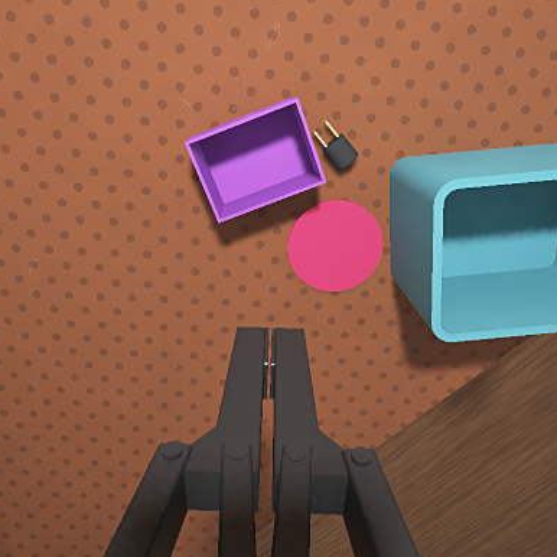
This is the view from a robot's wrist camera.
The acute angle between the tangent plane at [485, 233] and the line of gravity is 90 deg.
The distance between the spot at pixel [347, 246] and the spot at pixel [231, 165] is 13.0 centimeters.
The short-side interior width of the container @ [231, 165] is 6.3 centimeters.
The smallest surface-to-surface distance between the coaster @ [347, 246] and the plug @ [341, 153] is 2.9 centimeters.
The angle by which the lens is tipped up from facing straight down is 21 deg.
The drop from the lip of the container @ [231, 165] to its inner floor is 5.8 centimeters.
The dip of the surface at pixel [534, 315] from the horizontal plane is 90 deg.
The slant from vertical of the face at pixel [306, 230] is 90 deg.
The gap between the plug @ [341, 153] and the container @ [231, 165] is 0.7 centimeters.
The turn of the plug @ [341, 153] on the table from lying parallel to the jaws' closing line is 48 deg.
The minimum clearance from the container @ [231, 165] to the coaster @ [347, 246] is 2.8 centimeters.
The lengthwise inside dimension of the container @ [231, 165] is 8.7 centimeters.
